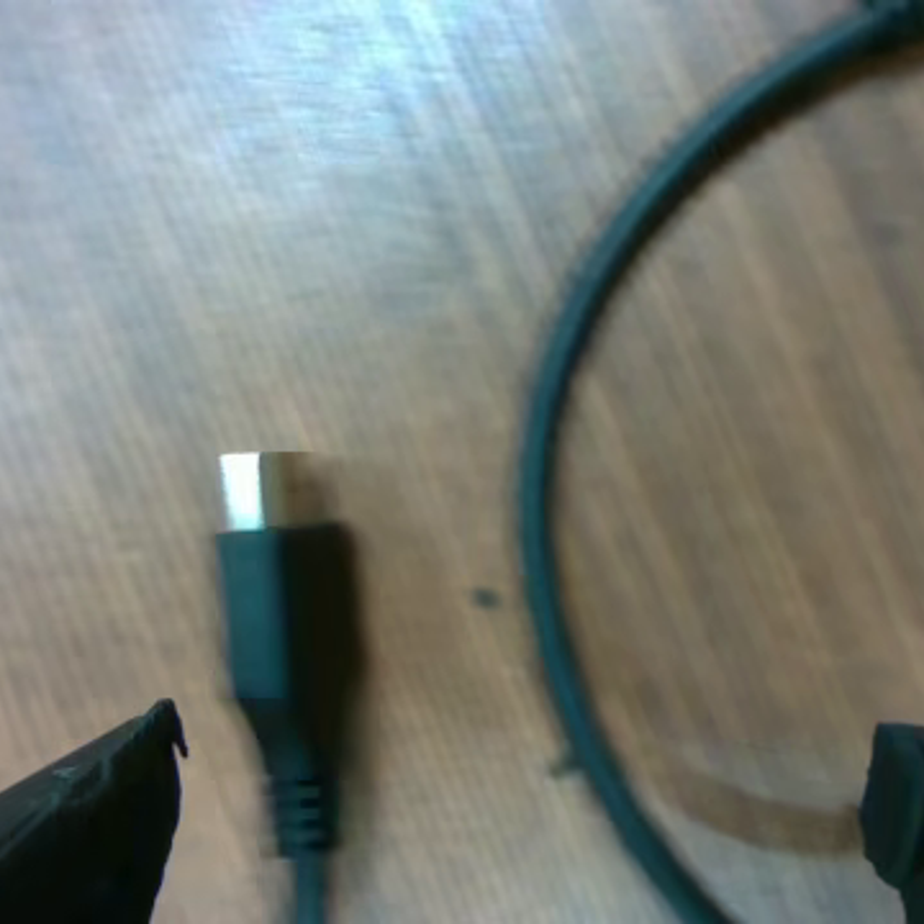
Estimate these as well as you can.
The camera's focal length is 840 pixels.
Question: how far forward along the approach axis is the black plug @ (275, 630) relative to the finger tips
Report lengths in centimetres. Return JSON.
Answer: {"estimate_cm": 1.3}

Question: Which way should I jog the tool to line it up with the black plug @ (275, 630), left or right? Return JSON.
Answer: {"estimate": "left"}

